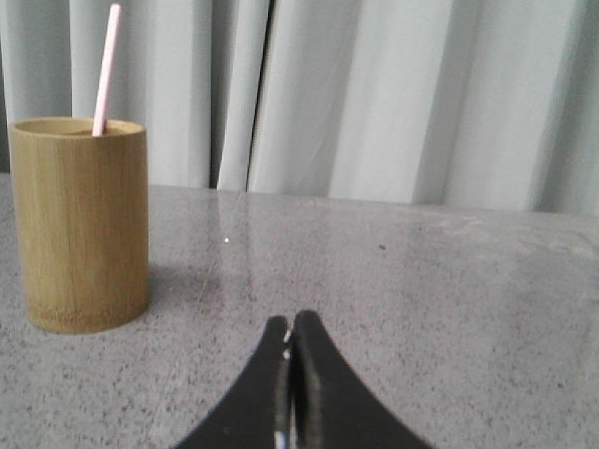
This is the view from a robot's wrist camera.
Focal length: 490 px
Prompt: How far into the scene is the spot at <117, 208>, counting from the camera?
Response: Close to 30.0 centimeters.

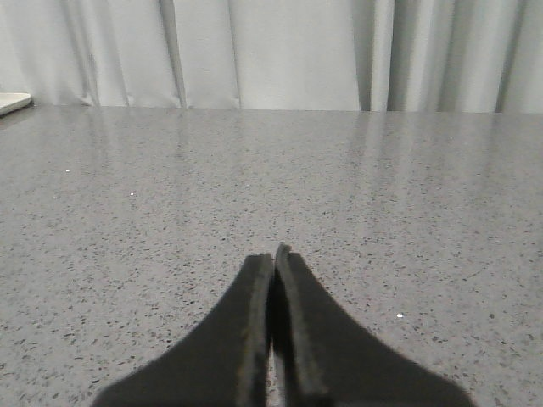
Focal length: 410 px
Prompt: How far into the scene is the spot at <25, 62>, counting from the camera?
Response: Close to 66.6 centimeters.

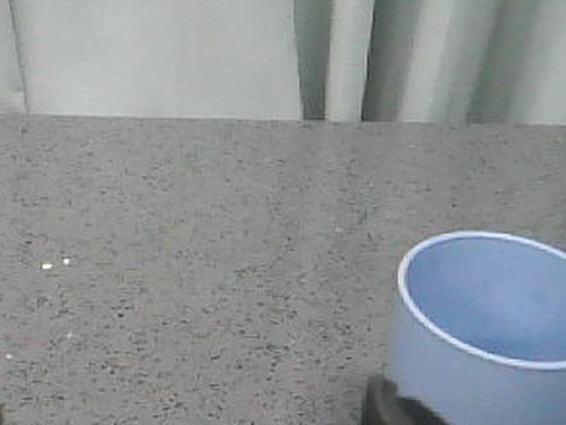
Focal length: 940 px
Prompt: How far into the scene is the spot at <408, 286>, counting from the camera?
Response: Close to 36.9 centimeters.

